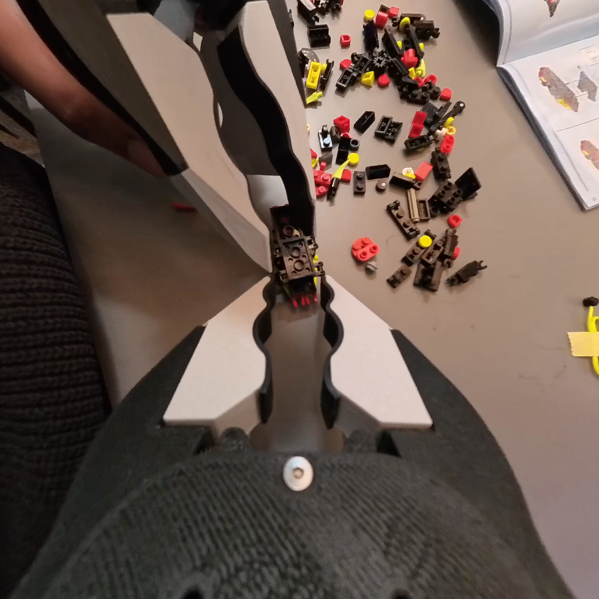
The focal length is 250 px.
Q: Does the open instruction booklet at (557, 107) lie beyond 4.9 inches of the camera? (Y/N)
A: Y
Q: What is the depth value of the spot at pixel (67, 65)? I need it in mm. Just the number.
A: 73
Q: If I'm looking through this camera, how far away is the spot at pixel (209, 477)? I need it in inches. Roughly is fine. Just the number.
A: 2
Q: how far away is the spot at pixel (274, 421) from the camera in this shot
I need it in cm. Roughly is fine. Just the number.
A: 15
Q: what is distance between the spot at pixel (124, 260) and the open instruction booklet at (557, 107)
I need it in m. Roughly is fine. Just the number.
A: 0.34
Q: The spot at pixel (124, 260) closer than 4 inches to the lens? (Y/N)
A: N
